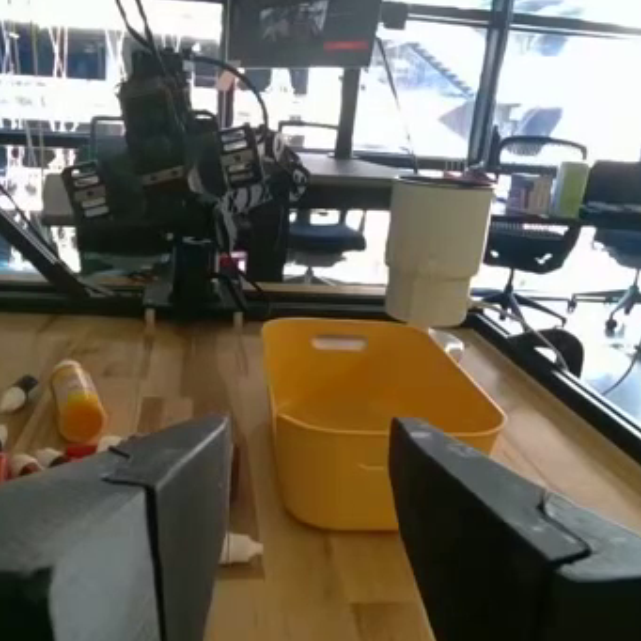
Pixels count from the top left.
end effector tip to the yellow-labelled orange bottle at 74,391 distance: 15 inches
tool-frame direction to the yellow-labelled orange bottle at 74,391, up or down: down
